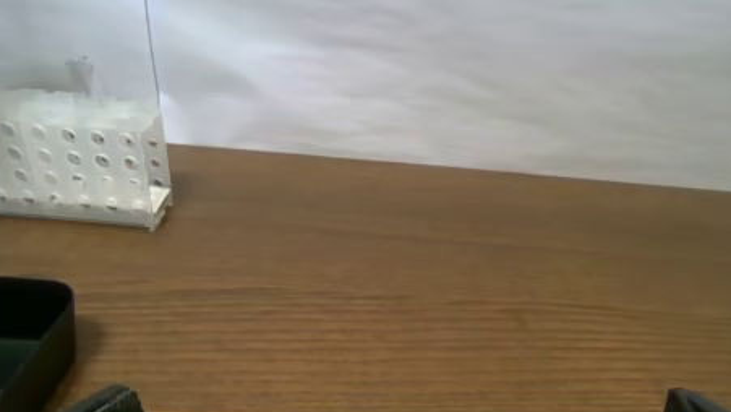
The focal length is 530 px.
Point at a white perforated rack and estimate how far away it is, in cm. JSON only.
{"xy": [25, 153], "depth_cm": 41.0}
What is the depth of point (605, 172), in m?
0.65
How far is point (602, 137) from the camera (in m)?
0.62
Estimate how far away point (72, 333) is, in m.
0.31
